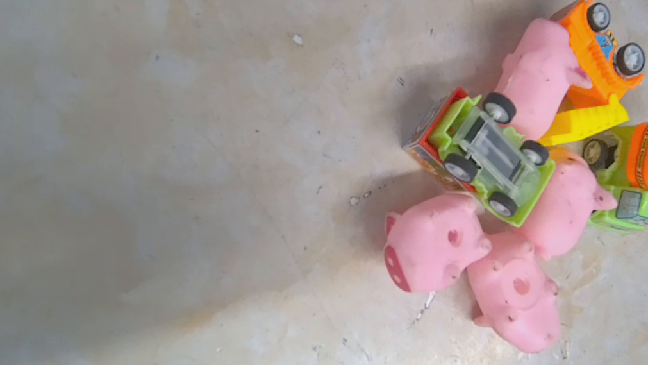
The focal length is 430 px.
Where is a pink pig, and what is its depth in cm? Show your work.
Location: (437, 240)
Opposite edges: (420, 203), (449, 285)
Span in pixels = sqrt((449 - 420)^2 + (285 - 203)^2) = 87 px
Physical span ≈ 3.0 cm
Depth = focal length * physical span / span in pixels = 430 * 3.0 / 87 = 14.8 cm
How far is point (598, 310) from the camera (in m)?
0.21
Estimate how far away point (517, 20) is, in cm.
20.1
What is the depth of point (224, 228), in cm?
15.8
